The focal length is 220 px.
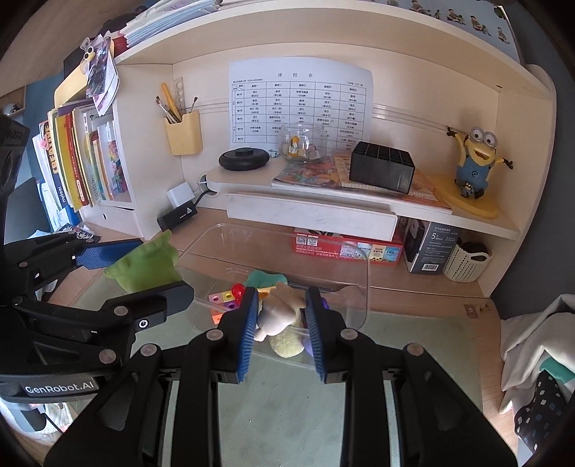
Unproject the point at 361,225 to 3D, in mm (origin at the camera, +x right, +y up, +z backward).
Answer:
(103, 11, -273)

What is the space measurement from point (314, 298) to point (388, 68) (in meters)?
0.428

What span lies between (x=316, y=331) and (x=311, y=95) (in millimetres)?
416

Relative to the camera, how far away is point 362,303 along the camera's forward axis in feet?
1.051

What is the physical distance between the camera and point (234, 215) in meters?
0.318

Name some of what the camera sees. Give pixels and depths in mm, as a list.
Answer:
- white basket (464, 260): 305 mm
- red box (323, 246): 403 mm
- green mat (306, 399): 201 mm
- small beige toy (271, 316): 108 mm
- yellow plush (286, 343): 229 mm
- red ball (237, 289): 283 mm

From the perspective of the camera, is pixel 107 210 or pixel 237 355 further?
pixel 107 210

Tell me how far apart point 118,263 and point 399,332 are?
341 millimetres

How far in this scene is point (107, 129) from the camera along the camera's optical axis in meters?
0.354

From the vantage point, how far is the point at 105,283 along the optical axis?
33.1 cm

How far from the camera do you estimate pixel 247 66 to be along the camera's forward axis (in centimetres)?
35.2

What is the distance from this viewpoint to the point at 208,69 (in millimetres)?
368

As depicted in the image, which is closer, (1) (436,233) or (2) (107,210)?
(1) (436,233)

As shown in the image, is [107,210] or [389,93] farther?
[107,210]

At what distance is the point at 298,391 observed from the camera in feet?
0.690

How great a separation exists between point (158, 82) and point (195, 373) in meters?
0.551

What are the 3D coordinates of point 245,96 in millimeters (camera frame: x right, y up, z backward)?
(-76, 285, -392)

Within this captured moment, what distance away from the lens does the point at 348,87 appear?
0.331m
